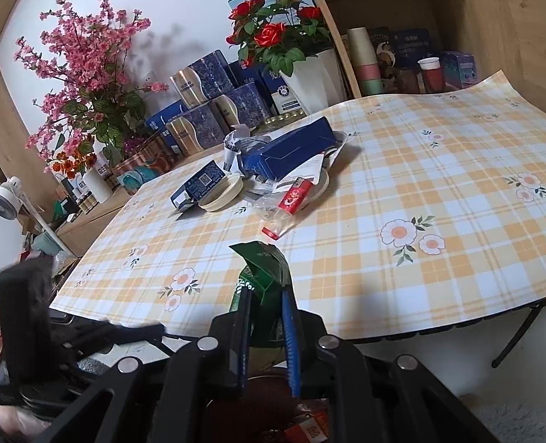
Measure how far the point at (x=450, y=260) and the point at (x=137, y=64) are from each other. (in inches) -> 52.7 inches
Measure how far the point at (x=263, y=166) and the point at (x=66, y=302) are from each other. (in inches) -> 20.4 inches
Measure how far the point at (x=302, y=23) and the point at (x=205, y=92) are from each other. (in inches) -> 17.7 inches
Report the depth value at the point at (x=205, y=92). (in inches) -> 32.6 inches
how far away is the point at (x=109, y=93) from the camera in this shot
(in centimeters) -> 87.3 centimeters
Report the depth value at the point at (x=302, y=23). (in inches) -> 20.2 inches
